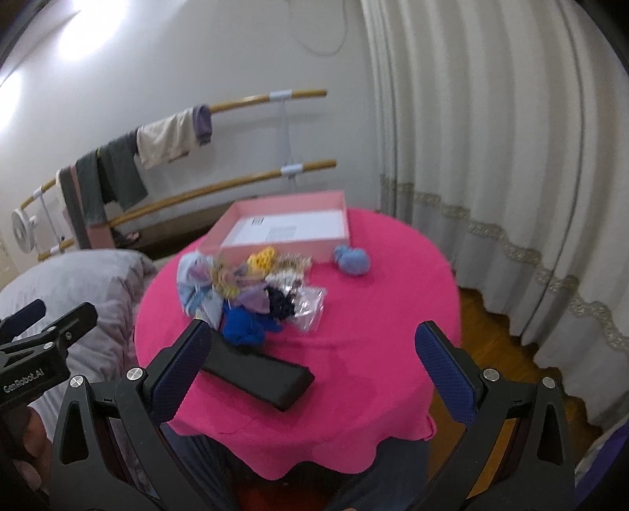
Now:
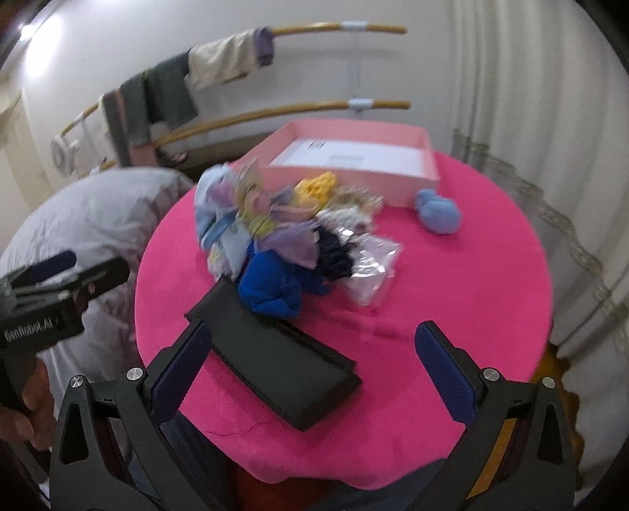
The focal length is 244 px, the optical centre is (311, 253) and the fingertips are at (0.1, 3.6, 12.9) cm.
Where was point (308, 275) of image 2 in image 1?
[265, 318]
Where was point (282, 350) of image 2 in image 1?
[258, 364]
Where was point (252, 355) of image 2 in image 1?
[241, 371]
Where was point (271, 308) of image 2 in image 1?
[247, 341]
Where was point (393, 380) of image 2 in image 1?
[335, 373]
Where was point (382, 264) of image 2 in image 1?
[314, 304]
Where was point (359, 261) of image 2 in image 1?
[298, 305]
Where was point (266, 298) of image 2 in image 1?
[242, 335]
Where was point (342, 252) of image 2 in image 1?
[285, 300]
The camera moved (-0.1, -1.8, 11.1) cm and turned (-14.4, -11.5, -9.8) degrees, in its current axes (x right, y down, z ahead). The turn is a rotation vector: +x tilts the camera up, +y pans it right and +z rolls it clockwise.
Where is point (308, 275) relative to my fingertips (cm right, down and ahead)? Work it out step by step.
Match in image 1: (265, 318)
Lens distortion: too large to triangulate
Estimated depth: about 19.2 cm
Right of the camera = (x - centre x) * depth / focal length = (308 - 311) * 19.2 / 244 = -0.2 cm
Down from the camera = (y - centre y) * depth / focal length = (275 - 253) * 19.2 / 244 = 1.7 cm
Offset = (right, down, depth) - fingertips = (-0.2, 1.7, 19.2) - (0.1, 3.6, 12.9) = (-0.3, -1.9, 6.3) cm
Between the fingers? no
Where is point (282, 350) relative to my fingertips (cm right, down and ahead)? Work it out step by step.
Match in image 1: (258, 364)
Lens distortion: too large to triangulate
Estimated depth: about 15.1 cm
Right of the camera: about -1.9 cm
Down from the camera: about 6.4 cm
Offset = (right, down, depth) - fingertips = (-1.9, 6.4, 15.1) - (0.1, 3.6, 12.9) = (-2.0, 2.8, 2.2) cm
Between the fingers? no
